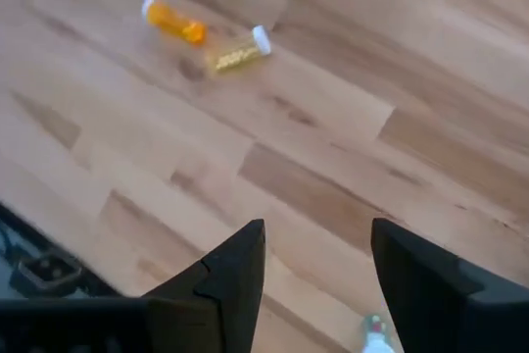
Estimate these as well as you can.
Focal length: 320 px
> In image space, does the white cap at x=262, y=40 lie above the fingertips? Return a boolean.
True
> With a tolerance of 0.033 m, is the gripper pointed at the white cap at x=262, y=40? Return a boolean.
False
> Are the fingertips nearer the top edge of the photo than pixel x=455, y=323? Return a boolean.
True
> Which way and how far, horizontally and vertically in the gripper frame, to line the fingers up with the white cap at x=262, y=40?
Left by 4.1 cm and up by 7.1 cm
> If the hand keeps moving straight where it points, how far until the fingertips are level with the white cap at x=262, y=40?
23.0 cm
